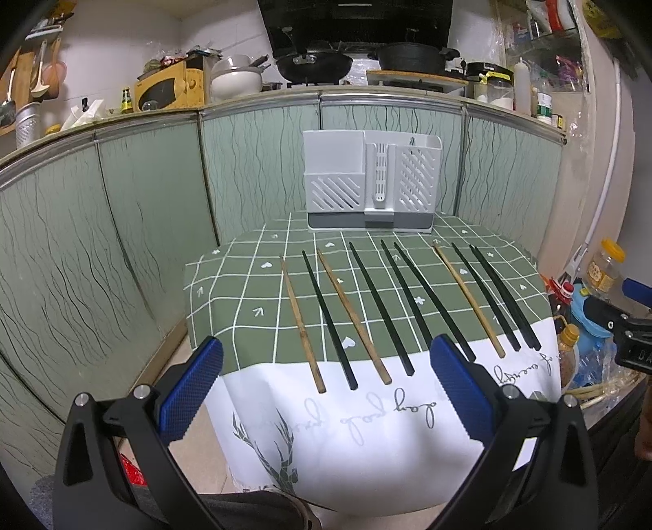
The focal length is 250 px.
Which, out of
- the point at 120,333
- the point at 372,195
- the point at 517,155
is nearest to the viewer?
the point at 372,195

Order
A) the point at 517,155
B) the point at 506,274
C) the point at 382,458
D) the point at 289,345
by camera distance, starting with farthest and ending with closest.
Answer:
the point at 517,155 > the point at 506,274 > the point at 289,345 > the point at 382,458

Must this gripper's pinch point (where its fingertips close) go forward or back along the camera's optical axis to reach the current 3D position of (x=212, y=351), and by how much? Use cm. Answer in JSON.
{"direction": "back", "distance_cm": 3.3}

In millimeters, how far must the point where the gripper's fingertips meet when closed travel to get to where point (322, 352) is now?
114

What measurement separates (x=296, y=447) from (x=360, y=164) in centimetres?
40.7

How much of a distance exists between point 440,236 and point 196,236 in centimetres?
81.1

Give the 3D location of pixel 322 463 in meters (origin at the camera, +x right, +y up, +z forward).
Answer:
(-0.002, -0.151, 0.153)

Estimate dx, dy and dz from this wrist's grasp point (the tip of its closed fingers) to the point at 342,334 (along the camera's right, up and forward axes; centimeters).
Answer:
(1.8, -3.3, 12.3)

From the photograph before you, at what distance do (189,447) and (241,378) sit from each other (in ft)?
1.797

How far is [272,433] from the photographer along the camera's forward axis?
19.1 centimetres

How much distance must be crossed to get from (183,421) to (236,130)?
0.885 metres

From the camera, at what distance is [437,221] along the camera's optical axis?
512mm

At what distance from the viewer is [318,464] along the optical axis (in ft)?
0.506

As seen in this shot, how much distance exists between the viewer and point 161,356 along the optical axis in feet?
2.180

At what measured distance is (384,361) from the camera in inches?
8.81

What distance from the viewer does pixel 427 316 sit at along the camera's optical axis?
0.881 ft

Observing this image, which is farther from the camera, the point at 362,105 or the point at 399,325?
the point at 362,105

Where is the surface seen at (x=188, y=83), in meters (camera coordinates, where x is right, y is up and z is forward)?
(-0.621, 0.842, 0.767)

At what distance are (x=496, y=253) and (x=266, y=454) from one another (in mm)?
479

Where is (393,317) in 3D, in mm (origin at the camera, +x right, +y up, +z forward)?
(77, -54, 272)

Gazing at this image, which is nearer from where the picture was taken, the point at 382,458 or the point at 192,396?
the point at 192,396

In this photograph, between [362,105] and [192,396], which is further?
[362,105]

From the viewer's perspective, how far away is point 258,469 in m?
0.198

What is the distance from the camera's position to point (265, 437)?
0.195 m

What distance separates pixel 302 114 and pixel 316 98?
7.1 cm

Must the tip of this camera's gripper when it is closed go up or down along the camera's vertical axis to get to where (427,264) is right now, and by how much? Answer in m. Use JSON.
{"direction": "up", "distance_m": 0.043}

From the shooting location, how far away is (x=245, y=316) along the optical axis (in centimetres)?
27.4
